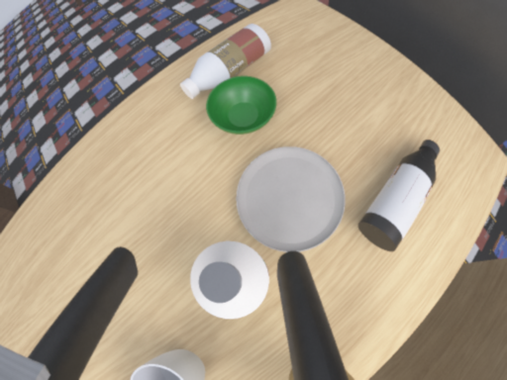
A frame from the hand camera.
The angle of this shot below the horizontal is 73°.
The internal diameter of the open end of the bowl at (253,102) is 0.09 m.
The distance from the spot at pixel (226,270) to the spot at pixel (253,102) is 0.27 m.
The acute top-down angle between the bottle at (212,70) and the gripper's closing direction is 45°.
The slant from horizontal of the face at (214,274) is 0°.
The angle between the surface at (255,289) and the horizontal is 53°.
